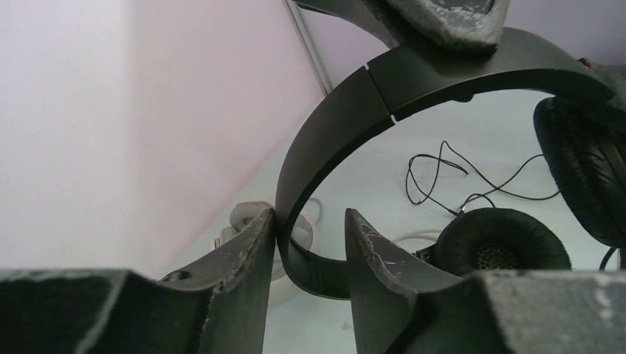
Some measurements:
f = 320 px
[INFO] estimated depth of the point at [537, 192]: 46.6 cm
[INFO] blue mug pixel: no blue mug in view
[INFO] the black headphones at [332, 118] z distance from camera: 10.7 cm
